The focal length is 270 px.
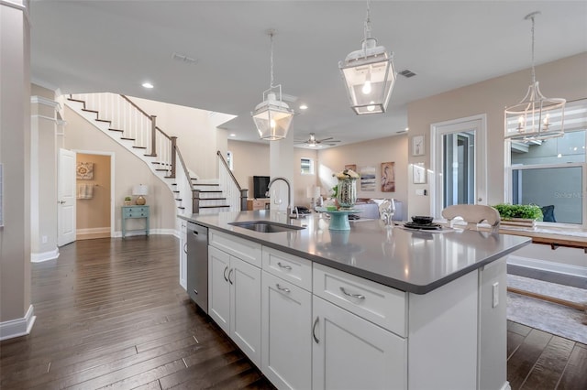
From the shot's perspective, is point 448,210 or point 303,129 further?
point 303,129

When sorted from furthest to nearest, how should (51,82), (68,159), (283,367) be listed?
(68,159) → (51,82) → (283,367)

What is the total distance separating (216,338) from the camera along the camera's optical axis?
2.21m

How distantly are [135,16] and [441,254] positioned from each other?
333cm

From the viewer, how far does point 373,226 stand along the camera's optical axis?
2.20 m

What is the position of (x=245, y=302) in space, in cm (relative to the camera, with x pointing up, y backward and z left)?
(-72, -183, 32)

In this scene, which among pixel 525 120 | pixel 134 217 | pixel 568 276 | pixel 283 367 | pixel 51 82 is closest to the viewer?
pixel 283 367

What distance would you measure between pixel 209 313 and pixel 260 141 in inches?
296

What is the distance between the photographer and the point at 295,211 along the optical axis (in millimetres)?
3018

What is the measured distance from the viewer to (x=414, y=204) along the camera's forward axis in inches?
209

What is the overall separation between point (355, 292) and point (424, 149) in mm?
4663

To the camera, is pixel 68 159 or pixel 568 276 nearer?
pixel 568 276

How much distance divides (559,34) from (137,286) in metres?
5.71

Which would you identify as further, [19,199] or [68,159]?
[68,159]

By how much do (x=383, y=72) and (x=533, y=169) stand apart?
378 cm

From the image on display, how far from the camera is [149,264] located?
14.3 feet

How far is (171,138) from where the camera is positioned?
6.45 m

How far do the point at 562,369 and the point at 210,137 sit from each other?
762 centimetres

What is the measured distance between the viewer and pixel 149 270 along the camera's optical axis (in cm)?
401

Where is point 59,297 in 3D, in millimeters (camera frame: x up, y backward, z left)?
(-1135, -3016, 2601)

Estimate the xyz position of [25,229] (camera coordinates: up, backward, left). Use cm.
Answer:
(-30, -236, 233)

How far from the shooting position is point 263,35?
2.98m

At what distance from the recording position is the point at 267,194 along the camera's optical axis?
130 inches
